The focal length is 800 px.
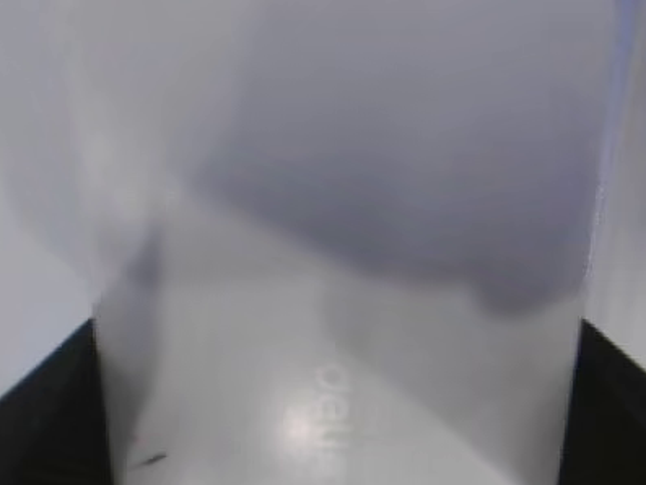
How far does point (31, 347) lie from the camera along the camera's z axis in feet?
0.66

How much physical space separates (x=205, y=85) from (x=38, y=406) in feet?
0.13

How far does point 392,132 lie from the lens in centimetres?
9.1

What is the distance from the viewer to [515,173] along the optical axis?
0.303 feet

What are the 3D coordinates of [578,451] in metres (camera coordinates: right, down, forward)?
(0.032, 0.026, 0.101)

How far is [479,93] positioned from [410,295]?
0.03m

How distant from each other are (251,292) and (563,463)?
0.154 feet

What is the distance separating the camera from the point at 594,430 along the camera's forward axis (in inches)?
3.75

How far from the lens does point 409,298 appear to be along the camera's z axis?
99 millimetres

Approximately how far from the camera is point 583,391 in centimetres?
9.8

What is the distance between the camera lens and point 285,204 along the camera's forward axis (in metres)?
0.09

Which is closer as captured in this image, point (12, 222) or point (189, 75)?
point (189, 75)

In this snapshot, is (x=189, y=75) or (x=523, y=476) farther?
(x=523, y=476)

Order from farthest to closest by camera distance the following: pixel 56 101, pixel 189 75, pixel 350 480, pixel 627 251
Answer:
pixel 627 251 → pixel 56 101 → pixel 350 480 → pixel 189 75

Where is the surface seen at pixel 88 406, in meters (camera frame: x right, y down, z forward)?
(-0.028, 0.020, 0.098)

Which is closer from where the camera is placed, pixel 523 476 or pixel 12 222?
pixel 523 476

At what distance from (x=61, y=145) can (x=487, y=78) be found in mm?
120

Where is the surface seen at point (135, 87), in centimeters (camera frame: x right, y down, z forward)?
(-2.1, -1.7, 8.9)

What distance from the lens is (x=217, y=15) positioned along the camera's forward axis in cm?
8.7

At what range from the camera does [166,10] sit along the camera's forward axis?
8.7 centimetres

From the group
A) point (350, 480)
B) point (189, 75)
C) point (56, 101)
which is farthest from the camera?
point (56, 101)

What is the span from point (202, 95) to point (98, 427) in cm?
4.4
